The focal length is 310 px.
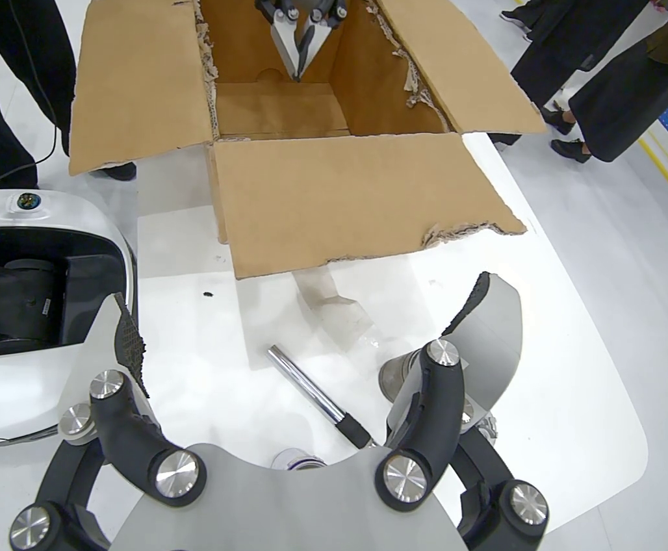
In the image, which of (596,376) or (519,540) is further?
(596,376)

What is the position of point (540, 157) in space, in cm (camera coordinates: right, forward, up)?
(115.0, 173.9, 65.5)

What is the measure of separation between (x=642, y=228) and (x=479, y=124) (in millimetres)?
2111

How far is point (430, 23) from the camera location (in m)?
0.377

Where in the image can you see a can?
[399,374]

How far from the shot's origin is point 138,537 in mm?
49

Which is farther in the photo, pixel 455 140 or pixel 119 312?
pixel 455 140

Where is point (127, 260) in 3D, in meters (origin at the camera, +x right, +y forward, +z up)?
(-0.523, 0.738, 0.035)

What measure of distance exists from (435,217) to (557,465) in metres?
0.338

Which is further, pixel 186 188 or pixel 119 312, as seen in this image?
pixel 186 188

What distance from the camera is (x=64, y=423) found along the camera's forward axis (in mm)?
73

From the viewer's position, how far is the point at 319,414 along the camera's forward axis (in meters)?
0.325

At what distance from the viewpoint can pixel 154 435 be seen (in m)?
0.068

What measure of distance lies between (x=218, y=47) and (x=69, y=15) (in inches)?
71.28

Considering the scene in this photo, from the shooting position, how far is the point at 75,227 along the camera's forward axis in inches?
26.23

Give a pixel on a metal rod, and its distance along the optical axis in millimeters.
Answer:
(309, 388), 325 millimeters

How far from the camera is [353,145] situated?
262 millimetres

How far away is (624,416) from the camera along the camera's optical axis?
40.8 centimetres

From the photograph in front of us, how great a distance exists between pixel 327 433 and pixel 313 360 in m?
0.072
